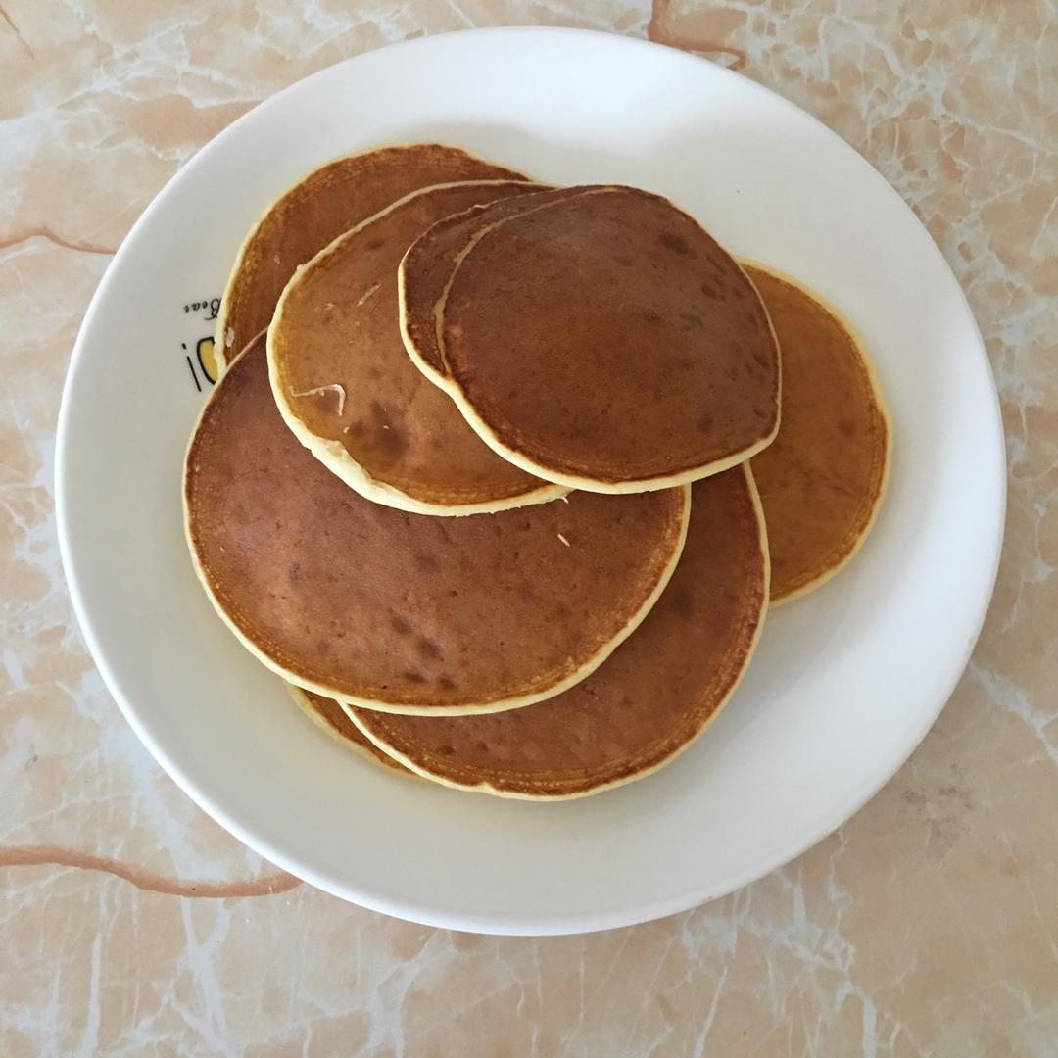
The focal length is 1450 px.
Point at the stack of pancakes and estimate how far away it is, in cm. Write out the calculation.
Position in the image: (517, 466)
Endpoints: (206, 408), (867, 530)
Size in the image = √((867 - 206)² + (530 - 408)²) = 672 px
Physical size ≈ 17.4 cm
Depth = focal length · physical size / size in the image = 1450 · 17.4 / 672 = 37.5 cm
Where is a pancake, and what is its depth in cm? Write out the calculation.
Position in the image: (408, 572)
Endpoints: (188, 517), (637, 623)
Size in the image = √((637 - 188)² + (623 - 517)²) = 461 px
Physical size ≈ 11.9 cm
Depth = focal length · physical size / size in the image = 1450 · 11.9 / 461 = 37.4 cm
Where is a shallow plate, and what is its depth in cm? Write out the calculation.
Position in the image: (812, 646)
Endpoints: (64, 556), (996, 436)
Size in the image = √((996 - 64)² + (556 - 436)²) = 940 px
Physical size ≈ 25.6 cm
Depth = focal length · physical size / size in the image = 1450 · 25.6 / 940 = 39.5 cm
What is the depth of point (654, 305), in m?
0.36
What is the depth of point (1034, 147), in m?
0.46
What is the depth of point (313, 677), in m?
0.38
